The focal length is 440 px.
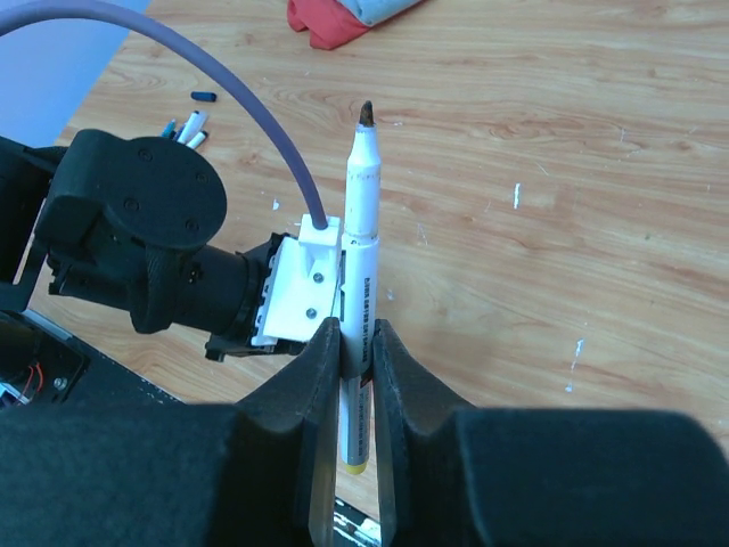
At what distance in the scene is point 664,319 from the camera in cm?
31.8

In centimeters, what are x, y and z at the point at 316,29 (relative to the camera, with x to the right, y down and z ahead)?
(-5.7, -30.1, 54.8)

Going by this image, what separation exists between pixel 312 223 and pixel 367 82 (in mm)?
357

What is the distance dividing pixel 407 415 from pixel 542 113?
42.3 cm

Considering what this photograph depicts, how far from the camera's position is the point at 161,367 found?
18.12 inches

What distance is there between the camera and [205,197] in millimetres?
215

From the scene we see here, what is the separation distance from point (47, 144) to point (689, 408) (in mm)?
926

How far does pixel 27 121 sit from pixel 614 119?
839mm

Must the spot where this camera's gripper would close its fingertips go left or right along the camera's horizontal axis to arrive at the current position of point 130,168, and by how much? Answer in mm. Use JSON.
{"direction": "left", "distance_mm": 97}

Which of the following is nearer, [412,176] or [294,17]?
[412,176]

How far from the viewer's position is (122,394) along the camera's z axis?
464mm

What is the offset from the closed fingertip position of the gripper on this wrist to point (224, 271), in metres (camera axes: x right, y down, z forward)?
(-0.081, -0.019, 0.136)

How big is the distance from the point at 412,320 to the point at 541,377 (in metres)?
0.112

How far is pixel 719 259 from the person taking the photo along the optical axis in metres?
0.321

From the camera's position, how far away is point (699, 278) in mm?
321

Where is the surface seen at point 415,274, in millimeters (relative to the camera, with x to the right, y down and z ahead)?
(49, 3, 401)

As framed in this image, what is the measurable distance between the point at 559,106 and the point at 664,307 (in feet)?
0.682

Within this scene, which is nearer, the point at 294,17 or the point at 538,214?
the point at 538,214

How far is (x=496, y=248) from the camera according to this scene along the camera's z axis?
1.259 ft

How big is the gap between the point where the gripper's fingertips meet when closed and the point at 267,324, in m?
0.099

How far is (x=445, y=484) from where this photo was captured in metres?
0.044

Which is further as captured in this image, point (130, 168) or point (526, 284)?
point (526, 284)

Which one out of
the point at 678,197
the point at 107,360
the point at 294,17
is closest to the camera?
the point at 678,197

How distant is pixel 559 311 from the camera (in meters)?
0.346

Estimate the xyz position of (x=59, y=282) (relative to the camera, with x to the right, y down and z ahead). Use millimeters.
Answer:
(-165, 6, 239)

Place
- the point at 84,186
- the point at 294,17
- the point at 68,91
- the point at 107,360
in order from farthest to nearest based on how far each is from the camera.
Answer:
the point at 68,91
the point at 294,17
the point at 107,360
the point at 84,186

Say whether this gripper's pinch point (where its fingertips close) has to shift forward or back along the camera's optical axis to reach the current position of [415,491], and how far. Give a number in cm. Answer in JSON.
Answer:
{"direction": "back", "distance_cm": 9.4}
